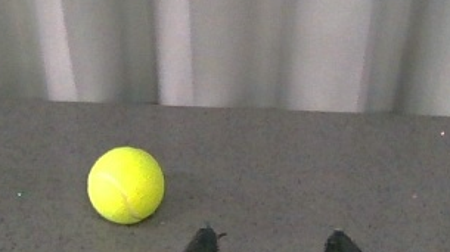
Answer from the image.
Q: Exceeds 8.6 cm in width: the ball at pixel (126, 177)? (yes/no)
A: No
